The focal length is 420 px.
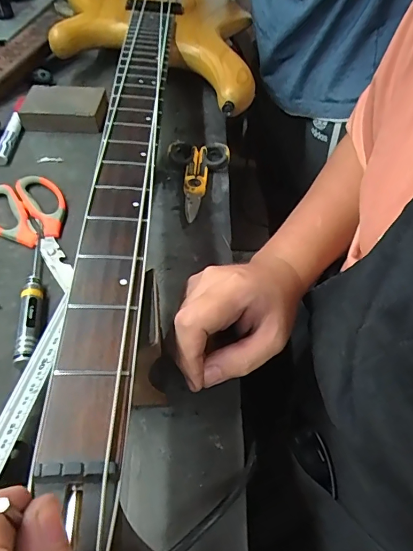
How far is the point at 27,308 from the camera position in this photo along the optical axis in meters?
0.365

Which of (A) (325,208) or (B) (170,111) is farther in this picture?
(B) (170,111)

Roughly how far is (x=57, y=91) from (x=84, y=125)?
67mm

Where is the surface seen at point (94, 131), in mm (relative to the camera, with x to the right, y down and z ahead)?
(-144, -185, 554)

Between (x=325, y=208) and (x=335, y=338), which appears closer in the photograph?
(x=335, y=338)

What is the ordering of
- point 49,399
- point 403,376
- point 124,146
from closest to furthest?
1. point 49,399
2. point 403,376
3. point 124,146

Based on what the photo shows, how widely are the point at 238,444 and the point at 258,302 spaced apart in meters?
0.108

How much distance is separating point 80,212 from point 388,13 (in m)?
0.492

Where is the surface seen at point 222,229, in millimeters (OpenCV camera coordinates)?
(17, -48, 449)

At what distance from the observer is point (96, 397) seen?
0.714 feet

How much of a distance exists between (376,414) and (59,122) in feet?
1.666

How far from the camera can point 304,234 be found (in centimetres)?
40.0

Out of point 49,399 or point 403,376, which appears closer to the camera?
point 49,399

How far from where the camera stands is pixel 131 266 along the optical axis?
0.282 meters

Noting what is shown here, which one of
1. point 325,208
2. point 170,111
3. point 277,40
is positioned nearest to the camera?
point 325,208

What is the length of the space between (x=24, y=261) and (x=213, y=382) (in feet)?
0.775

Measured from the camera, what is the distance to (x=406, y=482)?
25.0 cm

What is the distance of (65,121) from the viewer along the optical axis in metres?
0.557

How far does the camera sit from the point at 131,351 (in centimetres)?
24.1

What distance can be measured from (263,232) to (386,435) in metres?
0.983

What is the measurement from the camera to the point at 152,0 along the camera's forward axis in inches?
26.43

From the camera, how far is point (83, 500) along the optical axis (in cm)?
19.3

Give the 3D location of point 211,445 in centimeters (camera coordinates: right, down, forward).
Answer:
(0.4, 12.5, 30.7)
